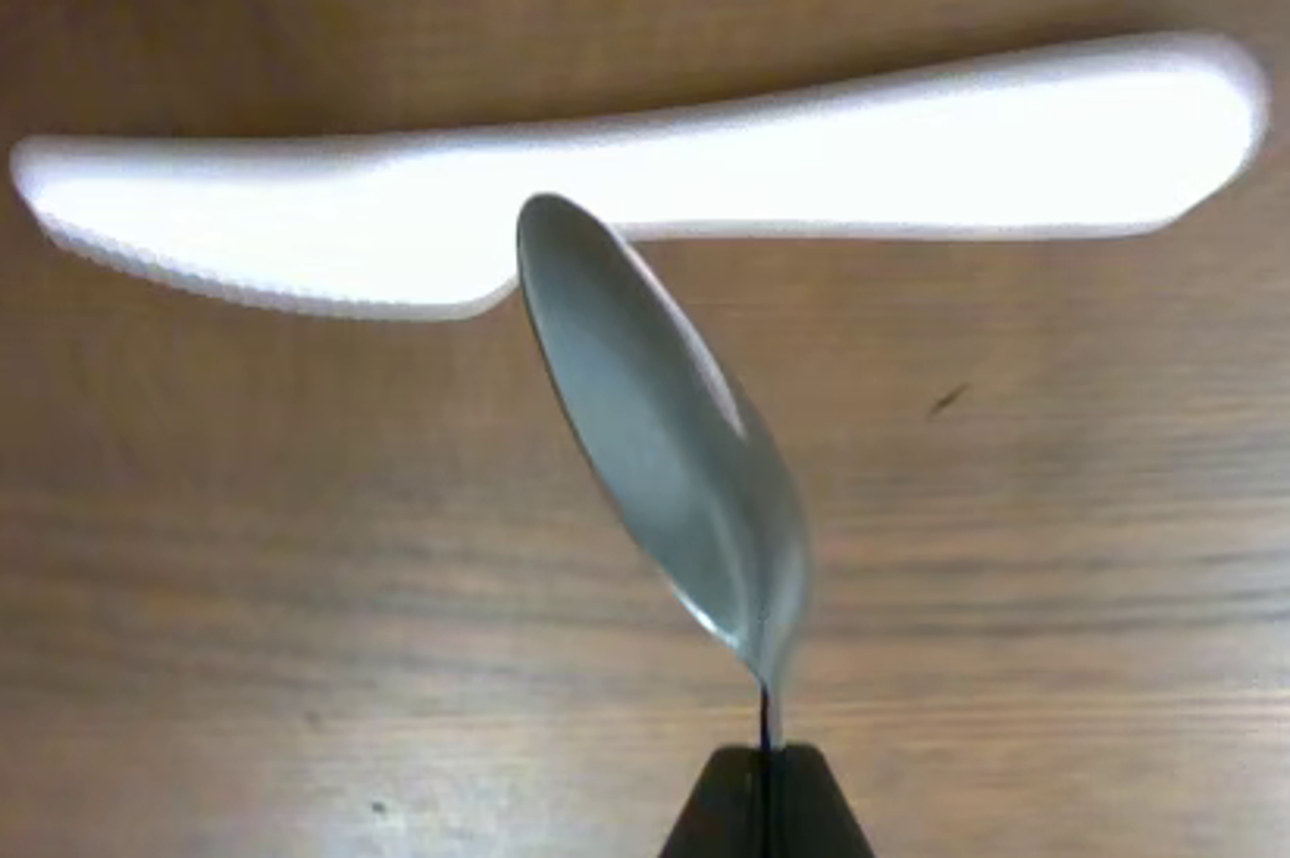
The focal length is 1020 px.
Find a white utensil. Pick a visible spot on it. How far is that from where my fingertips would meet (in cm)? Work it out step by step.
Where the fingertips would meet: pixel (768, 797), depth ≈ 9.5 cm
White utensil: pixel (1056, 142), depth ≈ 14.1 cm
Ahead = object depth - fingertip depth = 14.1 - 9.5 = 4.6 cm
Right of the fingertips ≈ 4.0 cm
Down from the fingertips ≈ -7.5 cm
Total distance = √(ahead² + right² + down²) = √(4.6² + 4.0² + (-7.5)²) = 9.7 cm
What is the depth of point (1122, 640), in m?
0.17
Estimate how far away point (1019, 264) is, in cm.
14.7
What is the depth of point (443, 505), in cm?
16.4
